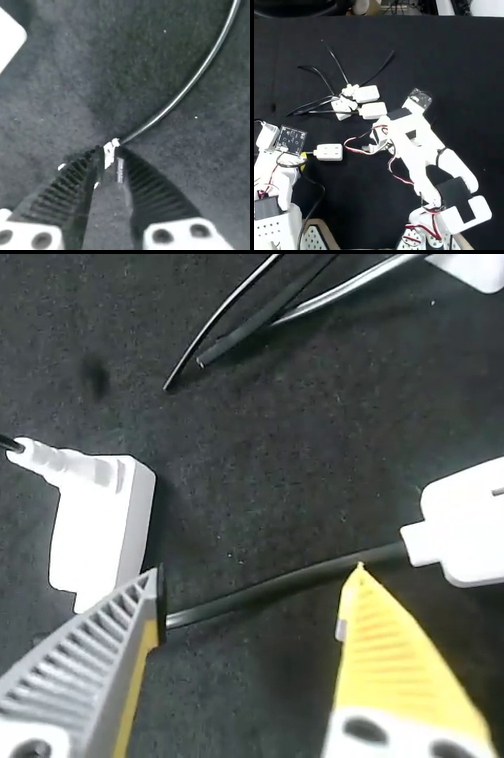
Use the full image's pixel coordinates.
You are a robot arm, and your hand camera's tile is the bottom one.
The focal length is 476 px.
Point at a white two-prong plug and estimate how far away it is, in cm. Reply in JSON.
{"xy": [99, 528], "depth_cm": 16.1}
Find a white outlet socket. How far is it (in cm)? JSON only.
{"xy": [487, 526], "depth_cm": 11.9}
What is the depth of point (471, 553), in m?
0.12
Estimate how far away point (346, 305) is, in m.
0.17
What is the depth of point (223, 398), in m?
0.18
